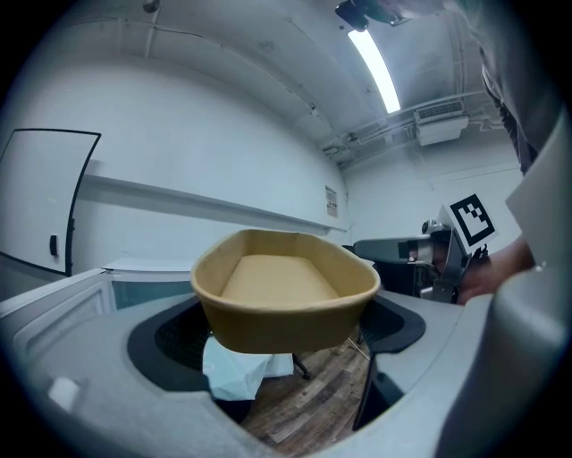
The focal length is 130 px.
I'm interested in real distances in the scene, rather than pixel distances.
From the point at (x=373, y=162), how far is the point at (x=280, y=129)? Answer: It comes to 214.1 cm.
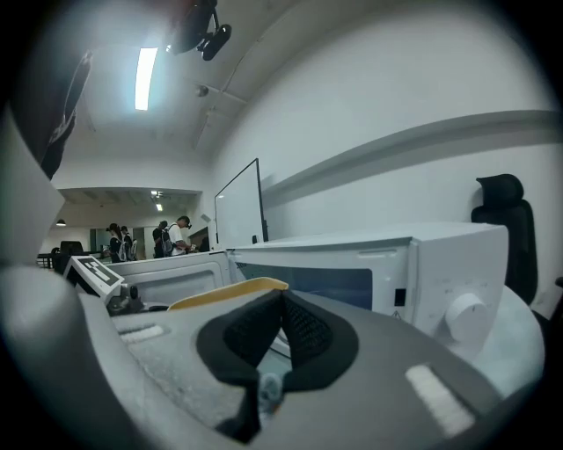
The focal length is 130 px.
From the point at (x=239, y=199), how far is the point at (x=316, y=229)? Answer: It comes to 82.4 cm.
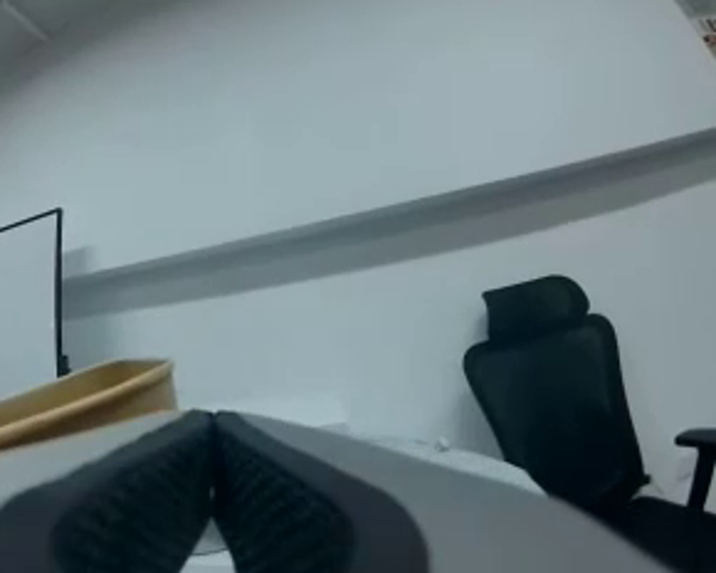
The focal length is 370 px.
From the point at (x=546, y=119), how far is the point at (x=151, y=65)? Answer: It comes to 161.7 cm.
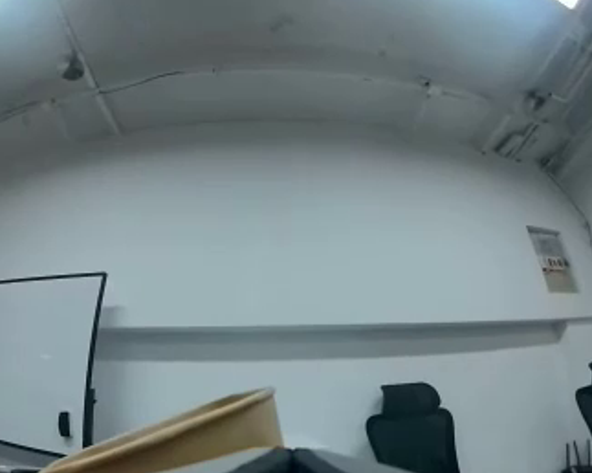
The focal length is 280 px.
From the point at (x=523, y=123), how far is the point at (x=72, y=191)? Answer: It comes to 355.1 cm.
